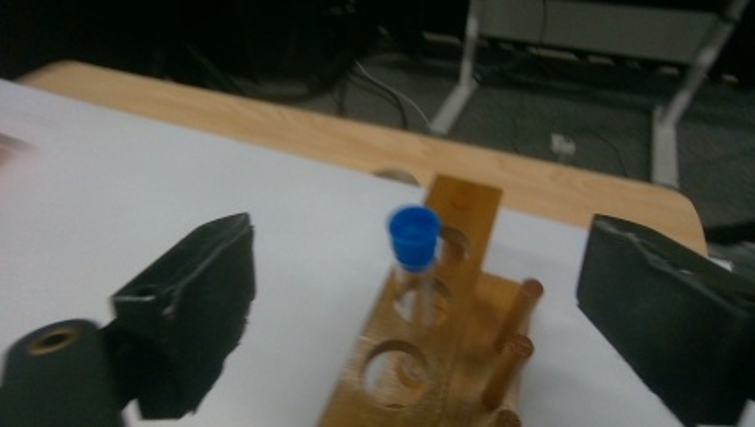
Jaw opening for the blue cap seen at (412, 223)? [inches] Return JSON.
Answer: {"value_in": 0.5}
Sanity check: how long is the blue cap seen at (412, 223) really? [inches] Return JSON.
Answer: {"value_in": 0.8}
